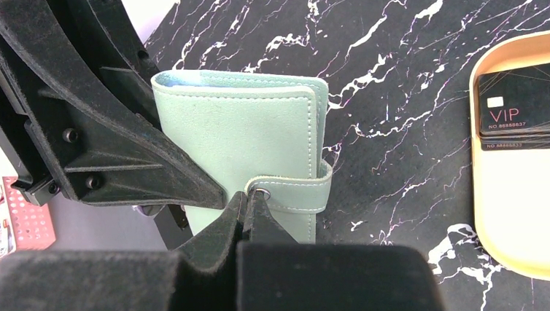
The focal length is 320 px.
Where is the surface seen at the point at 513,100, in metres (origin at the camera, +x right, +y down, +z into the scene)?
(0.201, -0.047, 0.273)

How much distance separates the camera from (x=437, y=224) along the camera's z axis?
0.308 meters

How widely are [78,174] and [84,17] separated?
0.076 meters

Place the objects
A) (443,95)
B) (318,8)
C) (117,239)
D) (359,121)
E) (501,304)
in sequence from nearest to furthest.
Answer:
(501,304) → (443,95) → (359,121) → (318,8) → (117,239)

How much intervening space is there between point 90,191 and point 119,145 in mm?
36

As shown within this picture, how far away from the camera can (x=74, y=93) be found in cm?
12.7

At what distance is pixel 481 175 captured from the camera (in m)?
0.293

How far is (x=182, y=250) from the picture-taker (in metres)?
0.077

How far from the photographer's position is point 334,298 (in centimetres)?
3.0

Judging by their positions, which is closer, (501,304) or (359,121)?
(501,304)

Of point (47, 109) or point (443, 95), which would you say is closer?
point (47, 109)

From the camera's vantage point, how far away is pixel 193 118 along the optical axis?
0.133 meters

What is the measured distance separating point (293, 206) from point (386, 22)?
0.308 meters

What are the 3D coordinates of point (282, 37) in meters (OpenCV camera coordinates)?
(0.010, -0.163, 0.439)

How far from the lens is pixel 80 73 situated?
0.427ft

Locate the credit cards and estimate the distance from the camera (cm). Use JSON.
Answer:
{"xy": [527, 106], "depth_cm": 26.7}

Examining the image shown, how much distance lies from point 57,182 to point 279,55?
338 mm

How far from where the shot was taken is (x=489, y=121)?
0.913 ft
